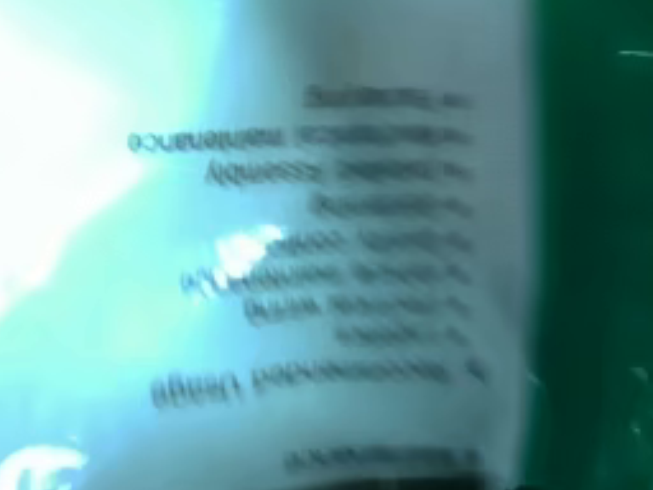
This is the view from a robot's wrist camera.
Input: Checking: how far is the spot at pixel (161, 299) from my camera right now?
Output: 107 mm
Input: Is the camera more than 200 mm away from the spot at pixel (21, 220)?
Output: No
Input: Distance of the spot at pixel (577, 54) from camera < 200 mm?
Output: Yes
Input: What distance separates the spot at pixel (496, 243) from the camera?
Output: 118 mm
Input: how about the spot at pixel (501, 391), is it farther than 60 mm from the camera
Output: Yes
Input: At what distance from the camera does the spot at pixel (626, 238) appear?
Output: 125 mm
